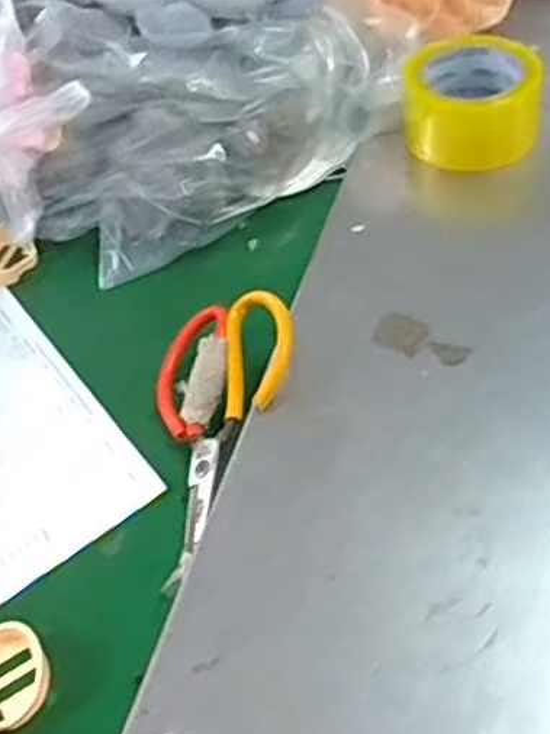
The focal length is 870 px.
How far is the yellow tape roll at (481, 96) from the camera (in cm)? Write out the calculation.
Edge pixels: (402, 103), (542, 103)
Real size ≈ 11.5 cm
Apparent size = 542 - 402 = 140 px
Distance from the camera = focal length · real size / apparent size = 870 · 11.5 / 140 = 71.5 cm
